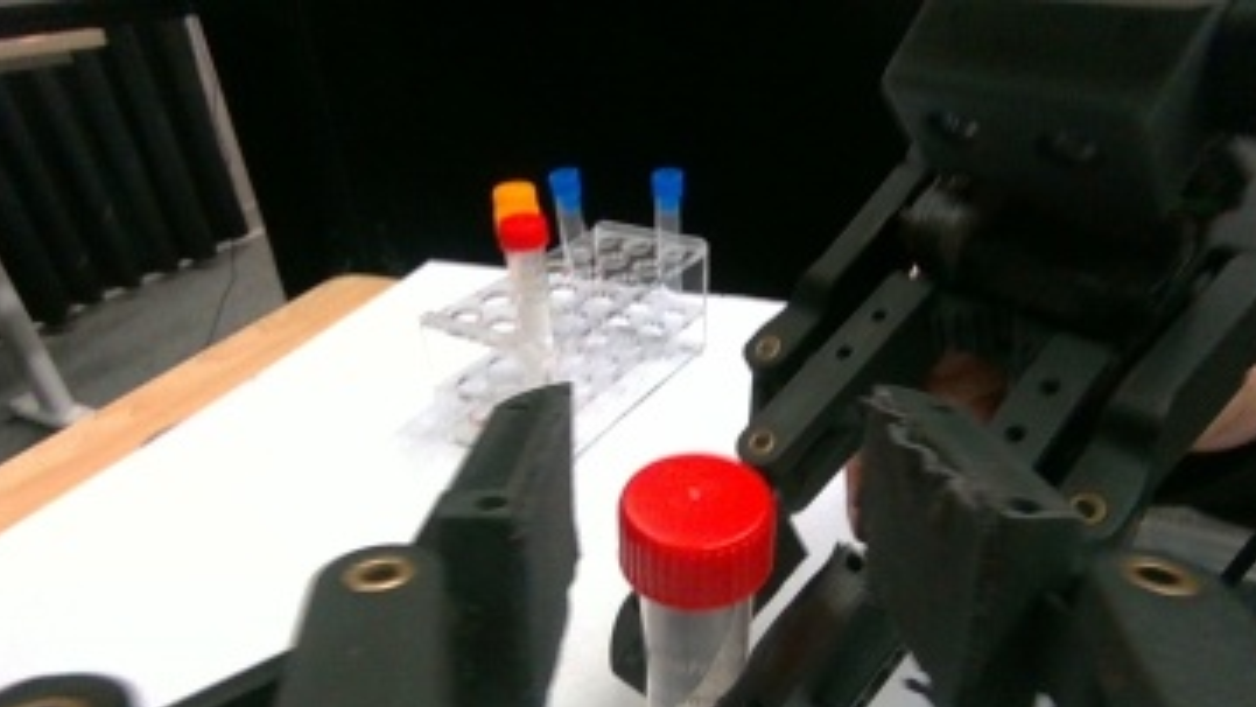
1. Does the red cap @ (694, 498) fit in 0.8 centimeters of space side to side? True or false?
False
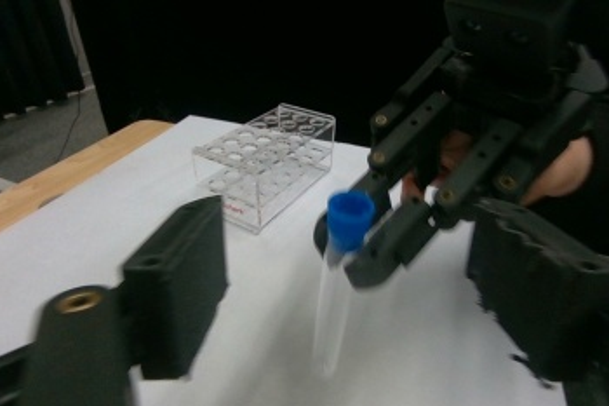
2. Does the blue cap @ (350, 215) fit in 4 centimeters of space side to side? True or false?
True
